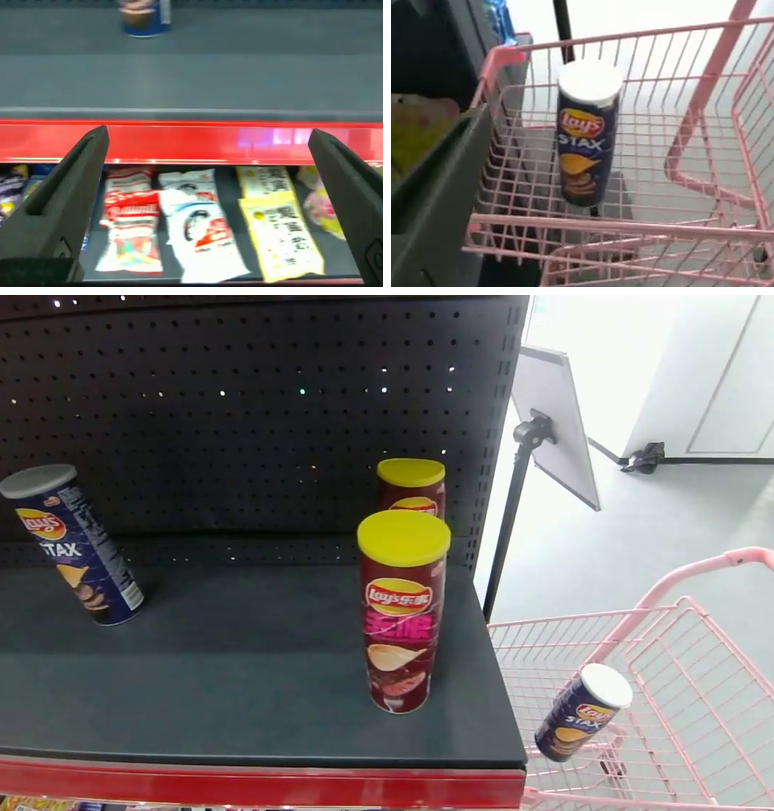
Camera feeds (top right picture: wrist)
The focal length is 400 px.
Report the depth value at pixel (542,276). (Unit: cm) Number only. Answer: 95.7
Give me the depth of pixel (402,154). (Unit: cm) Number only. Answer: 59.7
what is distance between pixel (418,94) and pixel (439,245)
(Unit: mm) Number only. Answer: 546
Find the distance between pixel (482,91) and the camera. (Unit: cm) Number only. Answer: 54.2
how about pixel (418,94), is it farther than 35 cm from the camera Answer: Yes.
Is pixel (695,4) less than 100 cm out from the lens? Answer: No.
